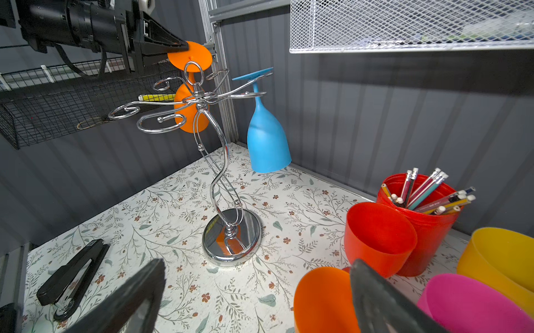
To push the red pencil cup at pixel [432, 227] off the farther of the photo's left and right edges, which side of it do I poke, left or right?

Right.

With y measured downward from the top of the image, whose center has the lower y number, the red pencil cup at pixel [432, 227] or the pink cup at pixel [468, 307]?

The red pencil cup.

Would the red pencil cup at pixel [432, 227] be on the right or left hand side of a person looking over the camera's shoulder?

Right.

